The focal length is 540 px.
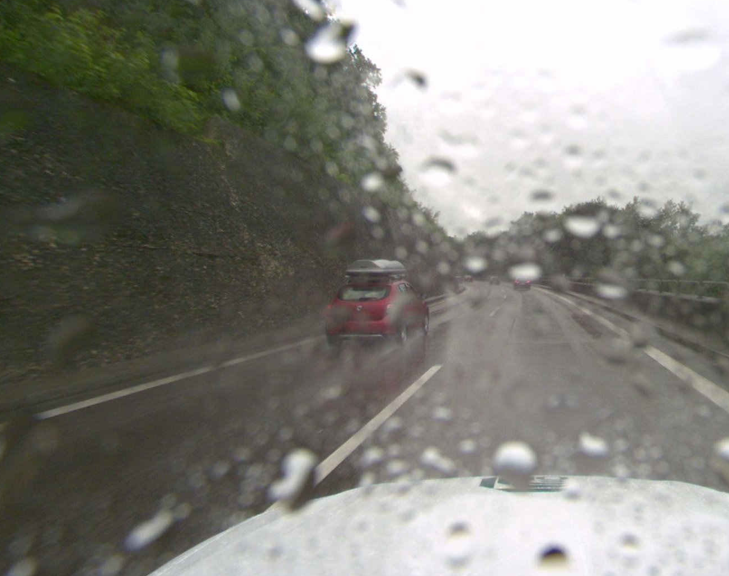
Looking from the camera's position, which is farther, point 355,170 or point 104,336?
point 355,170

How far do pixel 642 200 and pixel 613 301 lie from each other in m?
21.7

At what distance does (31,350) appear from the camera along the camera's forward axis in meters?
9.64

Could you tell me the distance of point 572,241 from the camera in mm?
69605

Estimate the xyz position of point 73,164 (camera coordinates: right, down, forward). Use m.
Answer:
(-4.93, -2.23, 11.60)

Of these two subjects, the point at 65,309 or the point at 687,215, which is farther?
the point at 65,309

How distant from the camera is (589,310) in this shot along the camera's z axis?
2074 centimetres

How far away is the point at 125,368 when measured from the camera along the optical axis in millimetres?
10468

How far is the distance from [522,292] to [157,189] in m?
46.8

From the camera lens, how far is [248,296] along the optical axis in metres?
15.6

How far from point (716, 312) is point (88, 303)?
10556 millimetres

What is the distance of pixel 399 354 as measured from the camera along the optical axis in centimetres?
1081

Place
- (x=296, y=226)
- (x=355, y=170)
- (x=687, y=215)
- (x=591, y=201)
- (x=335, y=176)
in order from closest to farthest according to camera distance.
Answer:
(x=687, y=215)
(x=296, y=226)
(x=335, y=176)
(x=355, y=170)
(x=591, y=201)

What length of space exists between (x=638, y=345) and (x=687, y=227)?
10.5 feet

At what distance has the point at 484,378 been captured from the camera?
8025 millimetres

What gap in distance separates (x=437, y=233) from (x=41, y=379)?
51.2m

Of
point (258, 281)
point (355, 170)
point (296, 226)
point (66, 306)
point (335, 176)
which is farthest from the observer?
point (355, 170)

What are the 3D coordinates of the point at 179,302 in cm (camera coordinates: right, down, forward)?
(-356, 28, 1291)

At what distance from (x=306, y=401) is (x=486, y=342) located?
406 cm

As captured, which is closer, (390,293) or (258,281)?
(390,293)

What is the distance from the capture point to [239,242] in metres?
16.1

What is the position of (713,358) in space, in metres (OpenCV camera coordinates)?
(5.74, 1.19, 7.86)

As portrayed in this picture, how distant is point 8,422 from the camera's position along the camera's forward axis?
7.43 meters
